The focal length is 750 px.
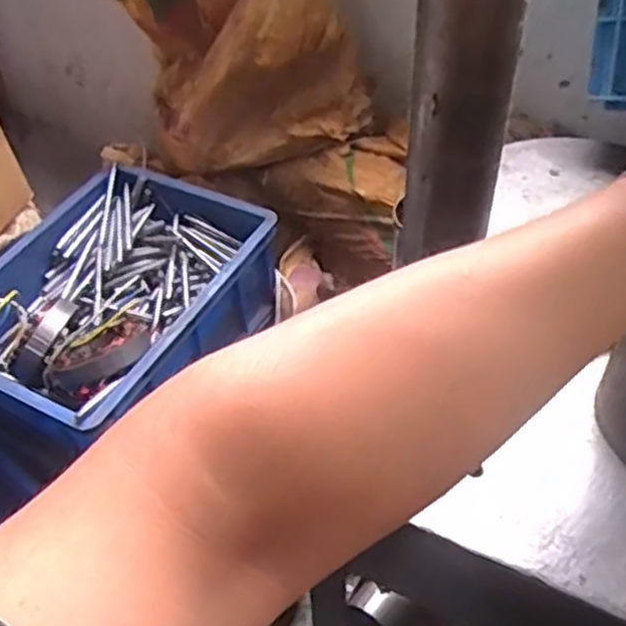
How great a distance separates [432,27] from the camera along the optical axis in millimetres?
464

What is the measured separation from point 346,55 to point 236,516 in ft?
3.40

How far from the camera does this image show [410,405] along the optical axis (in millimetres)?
257

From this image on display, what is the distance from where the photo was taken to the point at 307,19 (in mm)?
1064

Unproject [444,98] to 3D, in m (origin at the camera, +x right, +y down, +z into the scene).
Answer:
(0.081, -0.131, 0.480)

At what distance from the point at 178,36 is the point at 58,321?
1.663 feet

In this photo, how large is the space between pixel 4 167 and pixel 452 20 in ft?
2.42

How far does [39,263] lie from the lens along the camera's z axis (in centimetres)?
106.0

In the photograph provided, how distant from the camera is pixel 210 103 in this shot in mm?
1099

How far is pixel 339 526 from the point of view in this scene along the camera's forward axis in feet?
0.88

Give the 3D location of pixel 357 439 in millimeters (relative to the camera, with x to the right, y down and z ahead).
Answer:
(15, 43, 248)

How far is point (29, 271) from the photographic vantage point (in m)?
1.05

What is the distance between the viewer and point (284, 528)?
0.813ft

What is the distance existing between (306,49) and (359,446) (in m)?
0.95

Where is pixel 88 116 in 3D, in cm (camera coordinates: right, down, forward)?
(-49.5, -42.3, 168.0)

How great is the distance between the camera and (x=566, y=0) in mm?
1069
